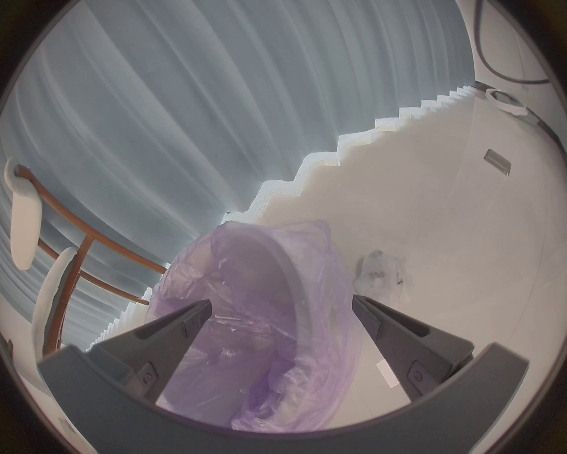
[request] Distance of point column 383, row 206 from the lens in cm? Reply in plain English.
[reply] I'd say 34 cm.
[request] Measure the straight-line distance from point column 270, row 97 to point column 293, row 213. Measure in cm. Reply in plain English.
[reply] Best guess: 34 cm.
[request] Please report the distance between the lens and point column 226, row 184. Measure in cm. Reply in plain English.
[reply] I'd estimate 43 cm.
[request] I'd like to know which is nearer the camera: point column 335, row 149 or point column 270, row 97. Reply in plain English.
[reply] Pretty sure it's point column 270, row 97.
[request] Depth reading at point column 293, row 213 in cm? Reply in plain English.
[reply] 46 cm, roughly.
